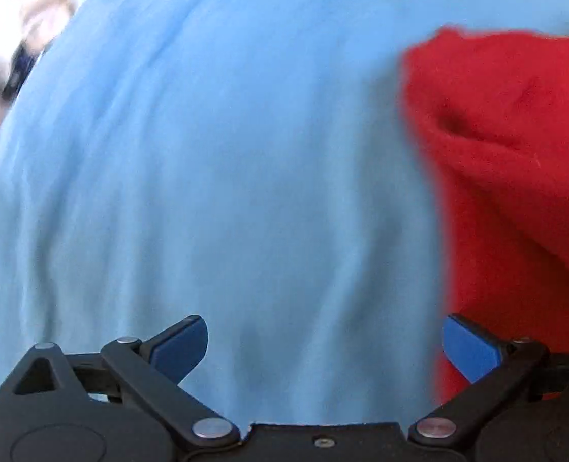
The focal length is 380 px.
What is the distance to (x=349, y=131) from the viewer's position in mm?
192

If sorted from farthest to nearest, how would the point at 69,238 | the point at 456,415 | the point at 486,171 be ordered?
the point at 69,238 → the point at 486,171 → the point at 456,415

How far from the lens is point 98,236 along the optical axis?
0.651 feet

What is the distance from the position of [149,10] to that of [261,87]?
0.611 feet

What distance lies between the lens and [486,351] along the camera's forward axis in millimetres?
97

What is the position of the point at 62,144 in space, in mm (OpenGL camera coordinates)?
(-165, 62, -237)

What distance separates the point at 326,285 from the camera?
160 millimetres

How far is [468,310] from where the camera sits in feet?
0.45

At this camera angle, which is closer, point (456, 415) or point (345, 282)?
point (456, 415)

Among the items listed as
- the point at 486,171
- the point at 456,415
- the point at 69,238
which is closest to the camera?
the point at 456,415

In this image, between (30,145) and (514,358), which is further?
(30,145)

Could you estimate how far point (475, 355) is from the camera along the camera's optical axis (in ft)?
0.34

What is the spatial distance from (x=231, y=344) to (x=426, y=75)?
0.557ft

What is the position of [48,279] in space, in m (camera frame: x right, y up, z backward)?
(-0.145, -0.029, -0.196)

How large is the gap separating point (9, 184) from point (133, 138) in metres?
0.12

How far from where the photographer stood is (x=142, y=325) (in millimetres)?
171

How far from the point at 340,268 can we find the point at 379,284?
0.02 meters

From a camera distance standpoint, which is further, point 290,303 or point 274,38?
point 274,38

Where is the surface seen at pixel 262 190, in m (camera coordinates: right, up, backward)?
(-0.011, 0.020, -0.187)

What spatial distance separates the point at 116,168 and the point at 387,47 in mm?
188

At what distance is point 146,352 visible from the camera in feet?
0.32

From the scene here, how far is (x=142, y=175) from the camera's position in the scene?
0.686ft

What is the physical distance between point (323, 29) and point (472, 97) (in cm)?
12.3
